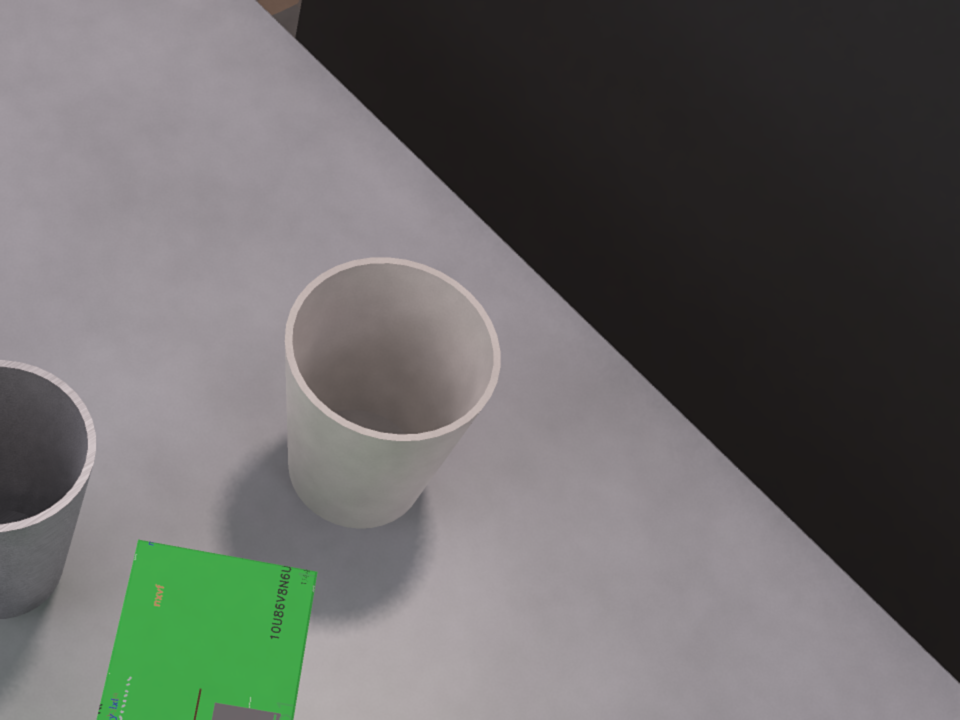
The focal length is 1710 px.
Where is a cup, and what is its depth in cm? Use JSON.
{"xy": [382, 379], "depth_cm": 77.1}
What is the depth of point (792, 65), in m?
0.85
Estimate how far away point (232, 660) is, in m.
0.54
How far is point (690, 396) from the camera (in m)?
1.06
